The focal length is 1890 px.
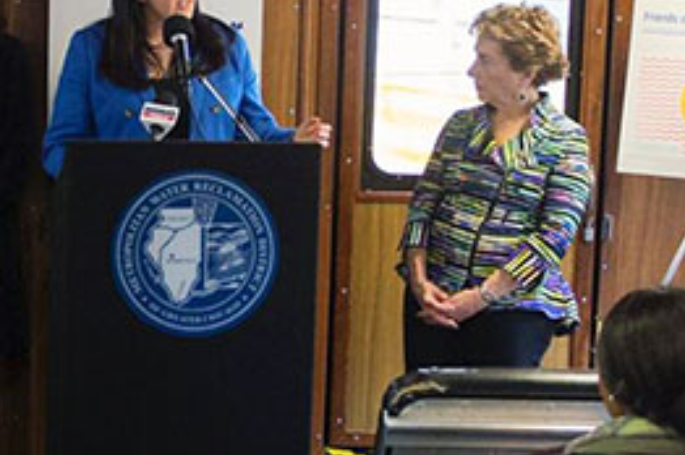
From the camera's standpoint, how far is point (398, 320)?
697 cm

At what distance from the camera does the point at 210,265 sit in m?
4.80

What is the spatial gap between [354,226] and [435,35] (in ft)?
2.52

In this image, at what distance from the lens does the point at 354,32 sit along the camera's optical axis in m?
6.84

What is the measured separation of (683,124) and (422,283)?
1713mm

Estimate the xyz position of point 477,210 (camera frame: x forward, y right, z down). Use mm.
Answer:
(5415, 381, -47)

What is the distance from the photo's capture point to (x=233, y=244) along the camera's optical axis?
4793 mm

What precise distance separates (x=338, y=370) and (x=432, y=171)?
1583 mm

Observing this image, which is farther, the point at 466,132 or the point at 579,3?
the point at 579,3

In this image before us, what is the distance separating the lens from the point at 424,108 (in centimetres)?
707

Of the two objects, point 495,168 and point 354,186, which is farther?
point 354,186

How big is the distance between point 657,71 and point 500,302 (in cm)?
171

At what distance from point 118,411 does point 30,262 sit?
1369 millimetres

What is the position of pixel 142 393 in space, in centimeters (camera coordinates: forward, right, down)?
(484, -52, 43)

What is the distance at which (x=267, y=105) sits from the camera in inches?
251

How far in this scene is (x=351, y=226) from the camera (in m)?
6.91

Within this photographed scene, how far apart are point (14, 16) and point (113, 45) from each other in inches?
33.3

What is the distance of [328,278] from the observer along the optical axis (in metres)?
6.89

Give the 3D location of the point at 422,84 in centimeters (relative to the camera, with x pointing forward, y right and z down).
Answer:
(705, 29, -53)

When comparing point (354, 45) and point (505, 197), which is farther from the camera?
point (354, 45)

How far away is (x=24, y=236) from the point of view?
19.8 ft
